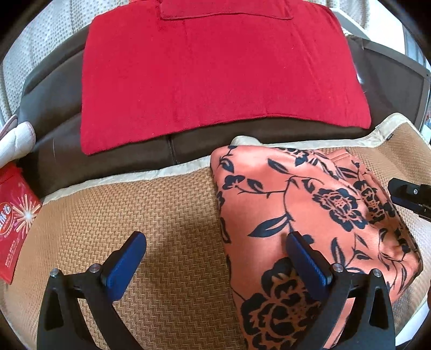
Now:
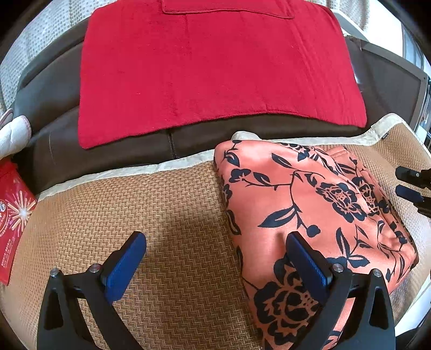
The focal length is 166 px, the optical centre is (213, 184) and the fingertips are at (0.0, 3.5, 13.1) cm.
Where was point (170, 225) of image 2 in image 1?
[166, 231]
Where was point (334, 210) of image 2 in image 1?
[331, 219]
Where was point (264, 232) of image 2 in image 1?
[253, 242]
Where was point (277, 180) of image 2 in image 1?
[271, 187]
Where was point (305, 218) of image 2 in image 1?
[298, 227]
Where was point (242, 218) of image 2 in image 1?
[233, 227]
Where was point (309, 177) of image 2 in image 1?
[307, 182]
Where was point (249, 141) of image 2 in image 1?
[244, 147]
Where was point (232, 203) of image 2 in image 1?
[224, 211]
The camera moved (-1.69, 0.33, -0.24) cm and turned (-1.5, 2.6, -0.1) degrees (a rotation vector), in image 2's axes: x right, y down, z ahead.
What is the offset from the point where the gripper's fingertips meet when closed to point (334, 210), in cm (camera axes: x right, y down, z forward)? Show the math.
Same point in image 1: (331, 219)
Lens distortion: too large to triangulate
Depth ~ 13.9 cm
Right of the camera ~ 12.7 cm
Down from the camera ~ 2.8 cm
Offset = (right, down, depth) - fingertips = (12.7, 2.8, 13.9) - (0.0, 3.5, 13.1) = (12.7, -0.7, 0.8) cm
Between the fingers? no
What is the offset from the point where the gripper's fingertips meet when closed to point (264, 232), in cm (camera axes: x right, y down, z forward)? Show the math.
Same point in image 1: (253, 242)
Lens distortion: small
Corrected for the turn = (253, 242) rotated by (1.5, -2.6, 0.1) degrees = (245, 237)
Disparity in x = 245 - 264 = -19 px
Pixels from centre = 245 - 213 = 32 px
Depth = (focal length * move right - pixels from centre * move ahead) / disparity = (166 * (-1.69) - 32 * (-0.24)) / (-19) = (-280.54 - (-7.68)) / (-19) = -272.86 / (-19) = 14.4 cm
Right of the camera ~ 4.6 cm
Down from the camera ~ 4.5 cm
Offset = (right, down, depth) - fingertips = (4.6, 4.5, 14.4) - (0.0, 3.5, 13.1) = (4.6, 1.0, 1.3) cm
Between the fingers? maybe
